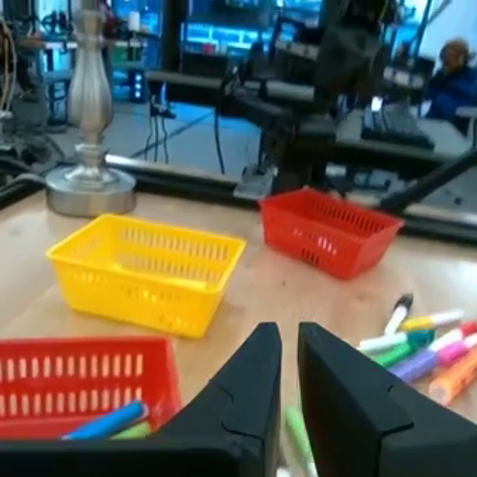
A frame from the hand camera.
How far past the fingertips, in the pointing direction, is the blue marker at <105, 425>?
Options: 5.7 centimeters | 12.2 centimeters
12.2 centimeters
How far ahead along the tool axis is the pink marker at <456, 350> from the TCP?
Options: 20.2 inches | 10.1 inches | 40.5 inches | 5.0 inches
10.1 inches
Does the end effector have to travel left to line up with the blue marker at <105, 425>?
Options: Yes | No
Yes
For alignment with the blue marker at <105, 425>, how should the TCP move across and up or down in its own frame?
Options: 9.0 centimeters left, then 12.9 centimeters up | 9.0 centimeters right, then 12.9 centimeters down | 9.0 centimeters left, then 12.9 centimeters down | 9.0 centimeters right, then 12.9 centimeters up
9.0 centimeters left, then 12.9 centimeters down
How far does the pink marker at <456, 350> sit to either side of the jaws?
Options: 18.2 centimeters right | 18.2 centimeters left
18.2 centimeters right
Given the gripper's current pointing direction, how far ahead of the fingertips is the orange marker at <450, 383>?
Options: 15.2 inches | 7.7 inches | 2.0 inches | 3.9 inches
7.7 inches
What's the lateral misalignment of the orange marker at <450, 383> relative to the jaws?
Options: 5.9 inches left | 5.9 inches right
5.9 inches right
